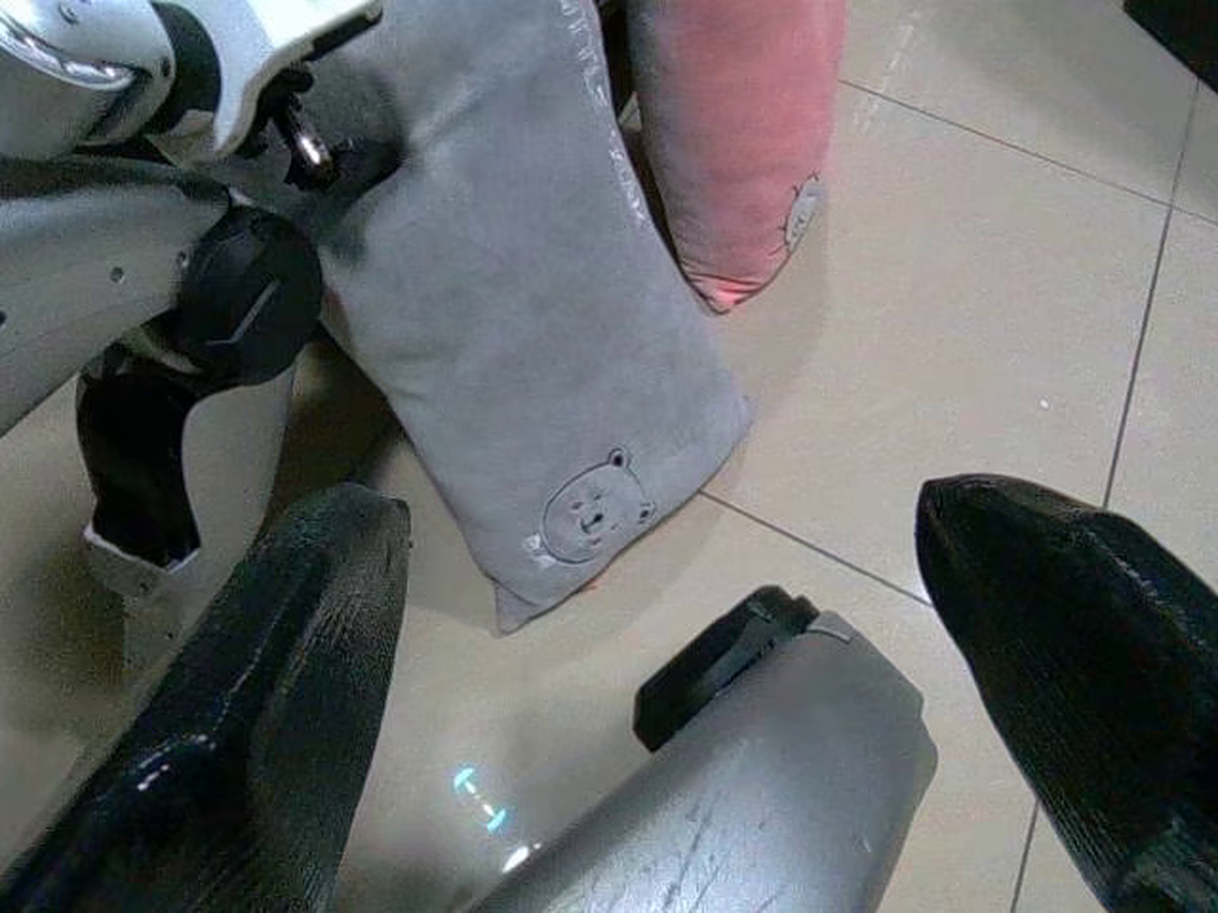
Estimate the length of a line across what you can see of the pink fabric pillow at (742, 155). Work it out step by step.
True size ≈ 14.0 cm
Edges: (648, 155), (825, 155)
Size in the image = 825 − 648 = 177 px
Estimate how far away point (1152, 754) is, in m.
0.063
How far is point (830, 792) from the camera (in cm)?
16.6
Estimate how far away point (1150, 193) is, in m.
0.802
